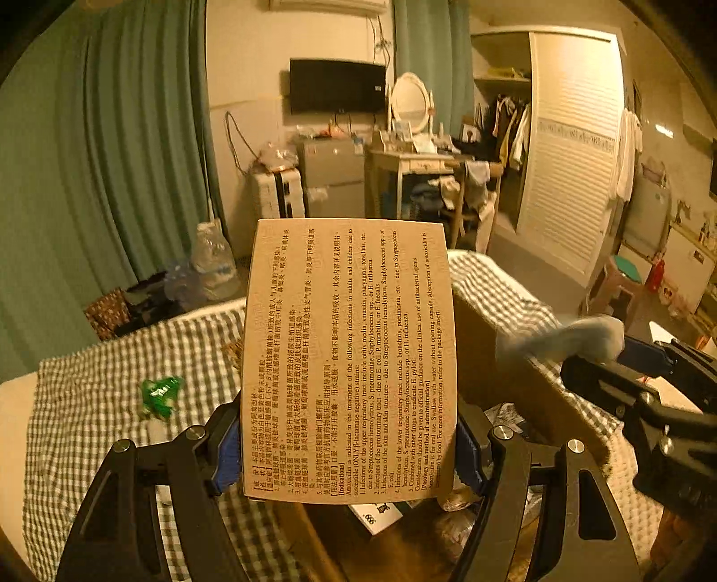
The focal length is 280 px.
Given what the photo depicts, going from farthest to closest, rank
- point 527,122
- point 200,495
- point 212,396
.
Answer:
point 527,122, point 212,396, point 200,495

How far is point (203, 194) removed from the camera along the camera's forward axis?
62.42 inches

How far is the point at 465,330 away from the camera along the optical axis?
267mm

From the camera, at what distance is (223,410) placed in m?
0.080

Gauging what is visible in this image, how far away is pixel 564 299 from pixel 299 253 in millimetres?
1935

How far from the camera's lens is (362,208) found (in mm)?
1728

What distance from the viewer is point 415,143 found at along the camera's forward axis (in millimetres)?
1659

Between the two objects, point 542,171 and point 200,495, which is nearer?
point 200,495

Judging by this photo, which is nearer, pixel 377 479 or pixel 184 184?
pixel 377 479

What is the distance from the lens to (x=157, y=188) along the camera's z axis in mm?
1420

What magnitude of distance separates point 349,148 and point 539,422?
5.484 feet

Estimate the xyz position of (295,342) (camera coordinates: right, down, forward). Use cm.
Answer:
(-1.5, 1.1, 8.2)

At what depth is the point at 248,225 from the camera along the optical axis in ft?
5.980

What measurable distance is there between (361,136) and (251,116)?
804 millimetres

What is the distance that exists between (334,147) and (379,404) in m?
1.665

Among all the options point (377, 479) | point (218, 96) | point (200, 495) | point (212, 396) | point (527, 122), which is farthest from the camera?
point (527, 122)

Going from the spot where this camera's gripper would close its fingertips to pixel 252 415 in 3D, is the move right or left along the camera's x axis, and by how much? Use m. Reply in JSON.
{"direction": "left", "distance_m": 0.028}

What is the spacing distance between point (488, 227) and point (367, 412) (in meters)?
1.792

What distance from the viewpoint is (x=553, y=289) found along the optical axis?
1.472 metres

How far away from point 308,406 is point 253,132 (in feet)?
6.306

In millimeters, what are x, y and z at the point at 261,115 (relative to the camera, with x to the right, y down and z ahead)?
(-557, -1251, 1428)

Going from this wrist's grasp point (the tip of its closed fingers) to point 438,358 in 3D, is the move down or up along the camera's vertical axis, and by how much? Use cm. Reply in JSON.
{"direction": "up", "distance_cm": 1.8}

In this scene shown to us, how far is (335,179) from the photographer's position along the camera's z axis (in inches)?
60.37

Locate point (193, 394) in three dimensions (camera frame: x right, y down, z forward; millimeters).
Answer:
(-214, 122, 331)

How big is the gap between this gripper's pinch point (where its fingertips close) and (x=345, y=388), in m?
0.053

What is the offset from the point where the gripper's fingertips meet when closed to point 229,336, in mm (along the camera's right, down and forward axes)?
(-185, 13, 279)
